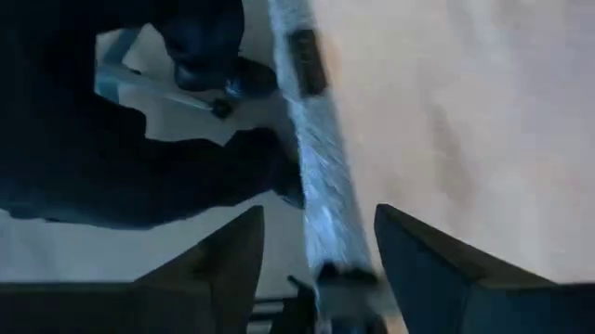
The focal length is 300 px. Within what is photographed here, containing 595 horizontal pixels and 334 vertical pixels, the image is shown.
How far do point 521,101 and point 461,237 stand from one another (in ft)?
0.253

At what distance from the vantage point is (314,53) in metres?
0.173

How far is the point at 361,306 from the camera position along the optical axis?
176 millimetres

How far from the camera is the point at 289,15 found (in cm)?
17.3

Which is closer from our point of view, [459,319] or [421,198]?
[459,319]

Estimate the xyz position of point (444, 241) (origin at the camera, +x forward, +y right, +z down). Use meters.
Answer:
(0.075, 0.037, 0.018)

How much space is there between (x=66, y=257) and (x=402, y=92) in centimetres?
111.1

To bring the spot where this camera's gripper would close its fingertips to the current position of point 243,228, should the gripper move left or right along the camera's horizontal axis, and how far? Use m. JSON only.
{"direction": "left", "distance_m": 0.025}

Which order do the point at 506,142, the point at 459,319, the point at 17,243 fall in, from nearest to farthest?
the point at 459,319, the point at 506,142, the point at 17,243

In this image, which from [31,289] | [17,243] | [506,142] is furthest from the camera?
[17,243]

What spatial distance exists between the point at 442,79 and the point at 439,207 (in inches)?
2.74

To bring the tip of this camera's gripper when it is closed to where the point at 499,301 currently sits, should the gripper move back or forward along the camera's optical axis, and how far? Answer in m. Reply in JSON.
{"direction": "back", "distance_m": 0.058}

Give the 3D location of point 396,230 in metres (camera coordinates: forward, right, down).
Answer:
(0.088, 0.029, 0.018)

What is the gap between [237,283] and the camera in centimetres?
6.8

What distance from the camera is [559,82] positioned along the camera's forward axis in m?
0.146

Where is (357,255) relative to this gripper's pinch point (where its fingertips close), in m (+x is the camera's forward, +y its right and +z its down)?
(0.073, 0.026, 0.034)

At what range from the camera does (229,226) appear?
0.082 meters

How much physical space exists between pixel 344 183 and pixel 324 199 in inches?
0.62

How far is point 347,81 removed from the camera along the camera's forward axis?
171 millimetres

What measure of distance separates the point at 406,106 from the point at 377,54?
3.3 centimetres

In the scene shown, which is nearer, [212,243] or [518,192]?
[212,243]

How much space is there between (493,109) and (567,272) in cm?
9.4

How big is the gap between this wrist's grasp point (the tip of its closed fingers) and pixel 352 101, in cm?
8.7

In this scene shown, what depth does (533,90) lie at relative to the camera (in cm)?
14.9

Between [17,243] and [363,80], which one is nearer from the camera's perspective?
[363,80]

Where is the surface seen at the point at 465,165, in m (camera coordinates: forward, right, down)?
(0.161, 0.090, -0.001)

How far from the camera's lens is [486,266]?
0.063 meters
